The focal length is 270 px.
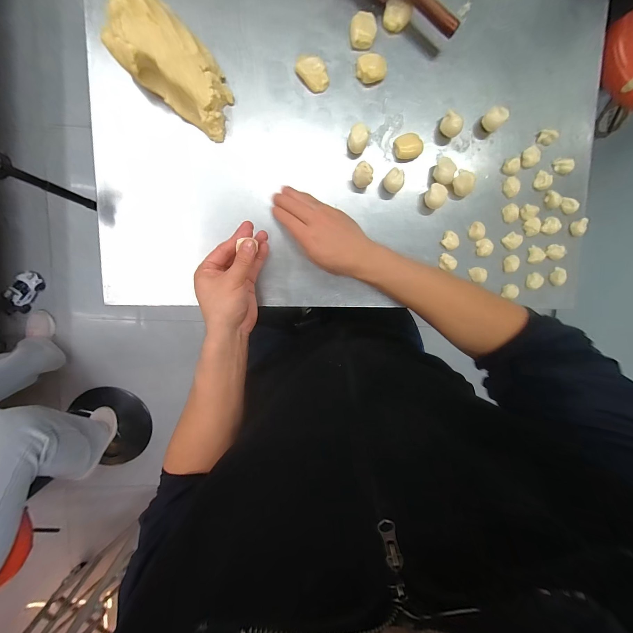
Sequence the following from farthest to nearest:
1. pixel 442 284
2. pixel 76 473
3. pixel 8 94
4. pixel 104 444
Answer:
pixel 8 94 > pixel 104 444 > pixel 76 473 > pixel 442 284

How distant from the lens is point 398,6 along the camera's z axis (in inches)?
15.82

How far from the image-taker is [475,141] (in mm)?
450

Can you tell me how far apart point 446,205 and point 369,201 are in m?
0.138

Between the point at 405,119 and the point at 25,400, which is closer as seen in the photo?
the point at 405,119

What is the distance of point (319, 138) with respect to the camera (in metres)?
0.428

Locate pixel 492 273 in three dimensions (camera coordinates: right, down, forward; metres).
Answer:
(0.313, -0.077, 0.477)

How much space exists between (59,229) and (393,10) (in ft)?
4.919

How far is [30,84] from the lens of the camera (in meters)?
1.188

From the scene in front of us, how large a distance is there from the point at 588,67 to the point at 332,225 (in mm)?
543

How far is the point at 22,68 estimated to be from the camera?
3.804 ft

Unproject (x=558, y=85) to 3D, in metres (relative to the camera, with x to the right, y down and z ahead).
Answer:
(0.410, -0.390, 0.453)

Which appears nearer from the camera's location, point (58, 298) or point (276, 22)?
point (276, 22)

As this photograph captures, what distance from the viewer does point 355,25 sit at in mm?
401

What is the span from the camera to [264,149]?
423 millimetres

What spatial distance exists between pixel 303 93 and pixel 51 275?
1442mm

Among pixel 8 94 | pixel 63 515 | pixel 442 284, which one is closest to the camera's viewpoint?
pixel 442 284

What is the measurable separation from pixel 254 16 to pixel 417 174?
33.8 centimetres

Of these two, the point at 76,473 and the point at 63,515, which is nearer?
the point at 76,473

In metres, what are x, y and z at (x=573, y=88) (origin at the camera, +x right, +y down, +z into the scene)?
(0.436, -0.388, 0.455)

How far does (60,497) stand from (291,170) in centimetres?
185.2

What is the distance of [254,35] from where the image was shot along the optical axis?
40.0 centimetres

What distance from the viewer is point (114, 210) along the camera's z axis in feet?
1.365
